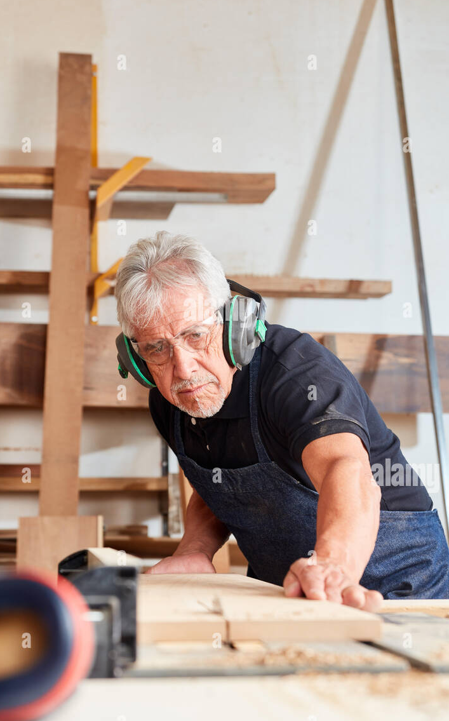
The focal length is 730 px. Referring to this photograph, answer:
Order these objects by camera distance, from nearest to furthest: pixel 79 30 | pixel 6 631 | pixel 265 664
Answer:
pixel 6 631, pixel 265 664, pixel 79 30

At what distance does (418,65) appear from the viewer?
3.48m

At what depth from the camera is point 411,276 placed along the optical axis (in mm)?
3339

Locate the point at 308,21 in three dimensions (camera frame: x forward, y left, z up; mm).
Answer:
(3412, -395, 1593)

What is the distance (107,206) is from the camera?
282 centimetres

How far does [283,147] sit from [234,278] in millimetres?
828

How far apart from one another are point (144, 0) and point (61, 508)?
7.63 ft

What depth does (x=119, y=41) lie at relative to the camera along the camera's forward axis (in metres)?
3.28

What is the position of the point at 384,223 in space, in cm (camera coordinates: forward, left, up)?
(335, -73, 63)

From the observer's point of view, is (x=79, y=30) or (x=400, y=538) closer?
(x=400, y=538)

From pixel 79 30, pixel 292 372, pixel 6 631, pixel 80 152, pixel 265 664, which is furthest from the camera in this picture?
pixel 79 30

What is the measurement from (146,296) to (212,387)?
0.25 metres

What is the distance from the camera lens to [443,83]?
3.46 metres

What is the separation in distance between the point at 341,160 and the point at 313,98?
32 cm

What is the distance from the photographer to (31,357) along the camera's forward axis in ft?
7.99

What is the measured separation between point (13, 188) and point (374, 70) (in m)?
1.79

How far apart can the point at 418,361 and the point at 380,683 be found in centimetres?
226

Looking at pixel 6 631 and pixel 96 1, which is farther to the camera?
pixel 96 1

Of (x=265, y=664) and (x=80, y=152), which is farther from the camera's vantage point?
(x=80, y=152)

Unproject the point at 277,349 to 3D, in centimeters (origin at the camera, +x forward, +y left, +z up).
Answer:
(161, -12, 2)

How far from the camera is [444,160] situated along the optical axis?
3.42 meters

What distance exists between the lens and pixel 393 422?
11.0ft

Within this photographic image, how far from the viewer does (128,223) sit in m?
3.22
